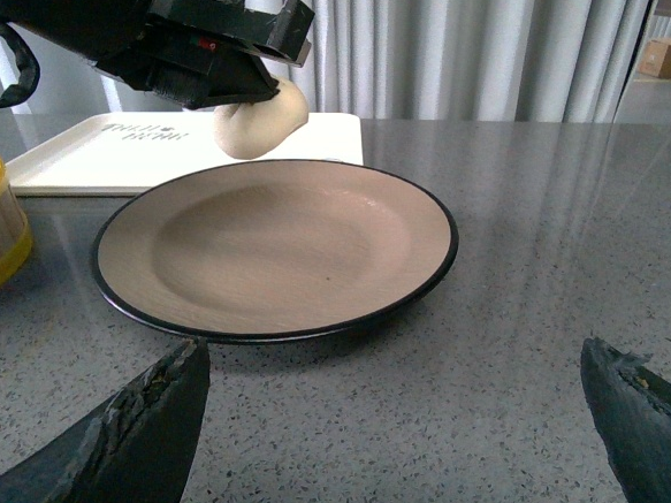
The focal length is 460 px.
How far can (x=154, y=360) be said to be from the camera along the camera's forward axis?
262mm

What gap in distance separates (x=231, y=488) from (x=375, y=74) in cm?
61.1

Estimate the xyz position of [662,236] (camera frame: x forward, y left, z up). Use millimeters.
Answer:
(381, -280, 13)

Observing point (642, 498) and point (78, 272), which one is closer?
point (642, 498)

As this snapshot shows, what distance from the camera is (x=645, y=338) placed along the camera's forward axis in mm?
272

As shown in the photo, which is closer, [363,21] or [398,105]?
[363,21]

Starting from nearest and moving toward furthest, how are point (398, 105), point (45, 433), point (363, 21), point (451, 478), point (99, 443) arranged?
point (99, 443)
point (451, 478)
point (45, 433)
point (363, 21)
point (398, 105)

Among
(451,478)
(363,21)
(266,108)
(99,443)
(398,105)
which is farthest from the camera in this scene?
(398,105)

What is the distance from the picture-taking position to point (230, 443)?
215mm

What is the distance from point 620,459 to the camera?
0.085 m

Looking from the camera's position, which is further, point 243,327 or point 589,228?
point 589,228

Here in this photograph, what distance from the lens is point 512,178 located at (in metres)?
0.497

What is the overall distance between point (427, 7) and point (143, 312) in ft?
1.974

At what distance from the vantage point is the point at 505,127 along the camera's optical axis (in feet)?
2.190

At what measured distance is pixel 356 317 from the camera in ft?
0.726

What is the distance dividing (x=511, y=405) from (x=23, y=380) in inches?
10.26

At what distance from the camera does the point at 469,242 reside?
0.376m

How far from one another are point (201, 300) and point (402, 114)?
539 mm

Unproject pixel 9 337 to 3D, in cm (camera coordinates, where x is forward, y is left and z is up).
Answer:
(28.3, 19.9, -5.3)

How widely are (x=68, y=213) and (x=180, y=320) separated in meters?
0.280

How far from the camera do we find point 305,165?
390mm

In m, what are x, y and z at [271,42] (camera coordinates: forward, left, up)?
(0.204, 0.029, 0.094)

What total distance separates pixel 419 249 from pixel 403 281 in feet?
0.134
